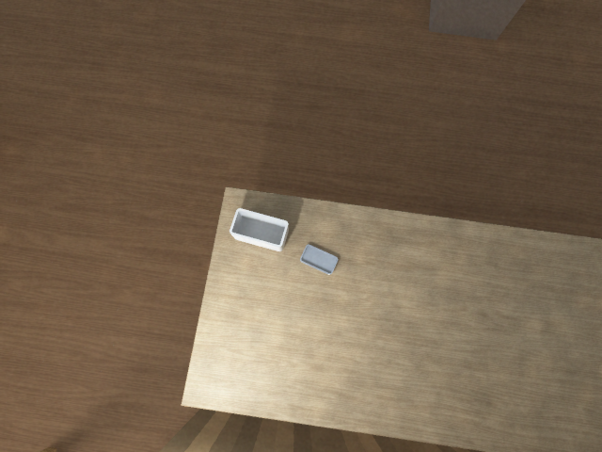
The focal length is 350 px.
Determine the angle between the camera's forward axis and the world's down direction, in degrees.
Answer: 14
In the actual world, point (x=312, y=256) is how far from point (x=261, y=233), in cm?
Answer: 16
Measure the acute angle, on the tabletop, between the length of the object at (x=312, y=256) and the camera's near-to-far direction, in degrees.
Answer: 69
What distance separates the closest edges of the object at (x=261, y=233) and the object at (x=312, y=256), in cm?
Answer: 6
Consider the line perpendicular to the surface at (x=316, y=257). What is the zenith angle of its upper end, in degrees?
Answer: 0
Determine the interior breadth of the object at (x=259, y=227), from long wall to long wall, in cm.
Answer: 6
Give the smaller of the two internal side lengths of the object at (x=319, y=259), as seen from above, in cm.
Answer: 5
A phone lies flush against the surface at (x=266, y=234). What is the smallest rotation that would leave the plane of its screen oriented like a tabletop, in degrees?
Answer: 0
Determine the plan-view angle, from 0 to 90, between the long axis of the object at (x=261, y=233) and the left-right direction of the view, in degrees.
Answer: 15
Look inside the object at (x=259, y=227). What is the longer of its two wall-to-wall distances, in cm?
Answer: 14
